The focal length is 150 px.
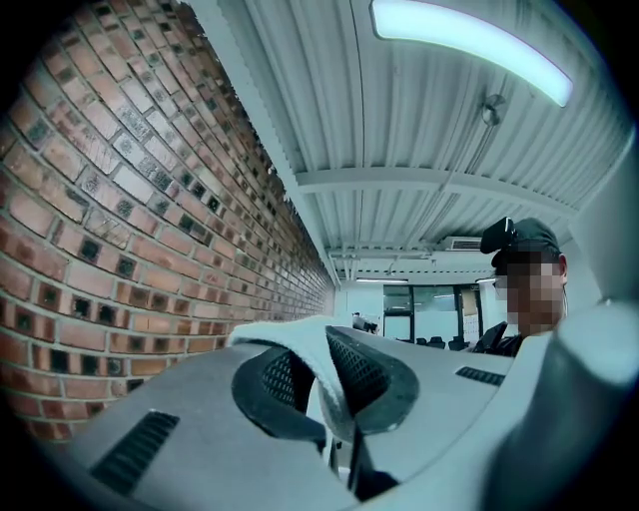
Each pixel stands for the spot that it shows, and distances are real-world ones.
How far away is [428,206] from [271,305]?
2.036 m

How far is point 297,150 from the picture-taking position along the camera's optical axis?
1.192m

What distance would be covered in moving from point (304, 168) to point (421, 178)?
1112 millimetres

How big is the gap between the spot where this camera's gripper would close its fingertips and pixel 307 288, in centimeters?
154.7

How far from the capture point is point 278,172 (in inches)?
35.87

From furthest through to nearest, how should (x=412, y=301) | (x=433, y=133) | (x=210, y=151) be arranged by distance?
(x=412, y=301) > (x=433, y=133) > (x=210, y=151)

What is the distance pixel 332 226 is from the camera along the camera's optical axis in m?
2.268

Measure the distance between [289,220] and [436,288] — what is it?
193.41 inches

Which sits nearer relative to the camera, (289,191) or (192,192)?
(192,192)

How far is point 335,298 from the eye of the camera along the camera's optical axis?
4.063 meters

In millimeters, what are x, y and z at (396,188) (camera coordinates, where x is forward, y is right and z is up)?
(1223, 717, 607)

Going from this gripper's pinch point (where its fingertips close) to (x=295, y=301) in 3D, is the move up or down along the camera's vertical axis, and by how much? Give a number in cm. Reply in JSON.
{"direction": "down", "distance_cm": 36.0}

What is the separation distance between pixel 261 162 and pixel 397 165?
1.202 m

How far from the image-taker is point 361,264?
369.9 centimetres

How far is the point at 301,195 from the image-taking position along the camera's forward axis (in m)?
1.374

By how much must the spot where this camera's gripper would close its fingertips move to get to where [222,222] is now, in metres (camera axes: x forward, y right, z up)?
(0.403, -0.374, 0.177)

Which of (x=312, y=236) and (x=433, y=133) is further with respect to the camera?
(x=312, y=236)

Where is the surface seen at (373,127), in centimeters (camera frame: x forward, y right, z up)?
(91.8, 42.8, 98.1)

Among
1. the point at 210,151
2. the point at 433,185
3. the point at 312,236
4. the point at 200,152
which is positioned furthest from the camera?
the point at 312,236

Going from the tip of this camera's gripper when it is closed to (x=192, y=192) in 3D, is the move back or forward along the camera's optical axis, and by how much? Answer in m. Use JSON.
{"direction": "forward", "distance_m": 0.264}

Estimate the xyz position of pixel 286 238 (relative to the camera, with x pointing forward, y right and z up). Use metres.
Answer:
(1.086, -0.236, 0.120)

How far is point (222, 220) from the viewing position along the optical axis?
0.513 meters

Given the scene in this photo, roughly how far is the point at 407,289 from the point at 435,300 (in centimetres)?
98.4

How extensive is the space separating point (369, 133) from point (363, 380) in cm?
142.0

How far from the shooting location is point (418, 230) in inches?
79.08

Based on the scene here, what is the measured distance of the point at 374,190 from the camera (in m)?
1.523

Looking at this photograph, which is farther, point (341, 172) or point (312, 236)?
point (312, 236)
